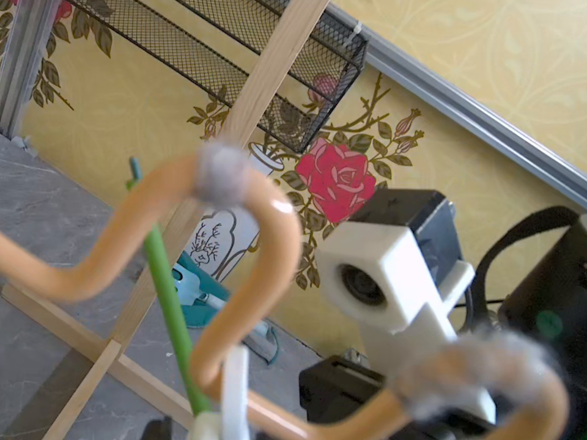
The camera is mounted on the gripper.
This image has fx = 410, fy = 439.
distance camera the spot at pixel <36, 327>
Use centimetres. Approximately 40.0 cm.
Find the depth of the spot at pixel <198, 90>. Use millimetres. Approximately 633 mm.
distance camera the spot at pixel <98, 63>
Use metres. Approximately 0.621 m.
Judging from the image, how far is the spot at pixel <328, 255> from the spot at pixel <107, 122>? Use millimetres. Approximately 624 mm.
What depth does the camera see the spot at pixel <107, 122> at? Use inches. Approximately 25.8 in.
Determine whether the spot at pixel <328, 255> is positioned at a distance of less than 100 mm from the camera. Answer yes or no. No.
